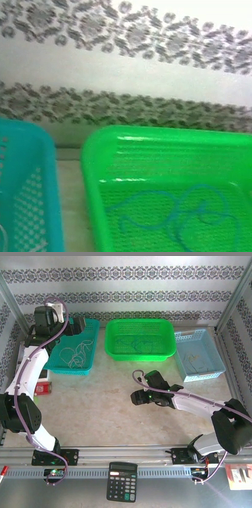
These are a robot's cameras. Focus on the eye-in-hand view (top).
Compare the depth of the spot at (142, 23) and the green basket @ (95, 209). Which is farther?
the spot at (142, 23)
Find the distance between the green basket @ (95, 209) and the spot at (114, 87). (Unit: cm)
19.1 cm
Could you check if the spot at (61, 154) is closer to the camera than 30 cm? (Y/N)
N
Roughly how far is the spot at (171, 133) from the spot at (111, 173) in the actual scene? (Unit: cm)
10.5 cm
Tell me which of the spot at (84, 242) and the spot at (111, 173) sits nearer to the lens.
the spot at (84, 242)
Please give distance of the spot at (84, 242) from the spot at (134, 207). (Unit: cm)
9.9 cm
